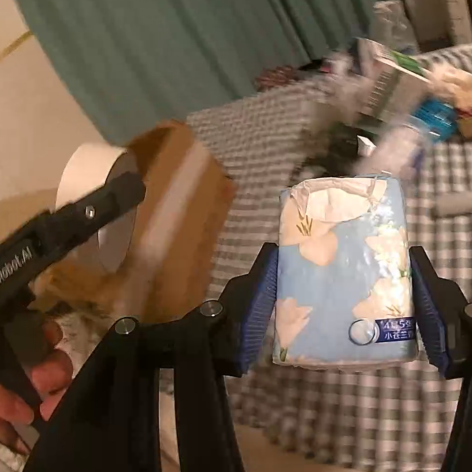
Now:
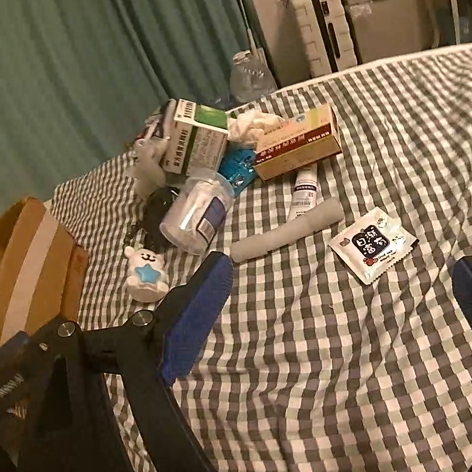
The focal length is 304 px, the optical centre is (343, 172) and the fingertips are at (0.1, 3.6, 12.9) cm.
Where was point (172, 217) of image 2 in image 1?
[376, 159]
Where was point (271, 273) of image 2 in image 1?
out of view
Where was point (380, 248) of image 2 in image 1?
out of view
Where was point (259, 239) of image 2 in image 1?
[466, 196]
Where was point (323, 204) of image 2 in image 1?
out of view
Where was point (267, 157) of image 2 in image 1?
out of view
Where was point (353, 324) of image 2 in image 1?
out of view
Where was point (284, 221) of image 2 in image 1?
out of view
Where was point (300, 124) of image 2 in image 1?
out of view
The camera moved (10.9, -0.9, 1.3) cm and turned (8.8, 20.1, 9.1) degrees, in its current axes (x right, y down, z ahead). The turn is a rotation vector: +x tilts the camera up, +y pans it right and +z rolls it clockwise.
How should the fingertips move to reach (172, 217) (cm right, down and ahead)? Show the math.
Match in image 1: (376, 159)
Lens distortion: too large to triangulate
Depth by eye ~ 29.6 cm
Right of the camera ~ -19.0 cm
Down from the camera ~ 4.9 cm
From the fingertips = (right, down, depth) - fingertips = (-19.0, 4.9, 29.6) - (0.1, 3.6, 12.9) = (-19.1, 1.3, 16.7) cm
Would the fingertips close on that exact spot? no
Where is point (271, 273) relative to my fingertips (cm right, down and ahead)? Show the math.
Match in image 1: out of view, so can't triangulate
Depth by eye ~ 27.7 cm
Right of the camera ~ -7.0 cm
Down from the camera ~ 9.8 cm
From the fingertips = (right, down, depth) - fingertips = (-7.0, 9.8, 27.7) - (0.1, 3.6, 12.9) = (-7.1, 6.2, 14.8) cm
Would the fingertips close on that exact spot? no
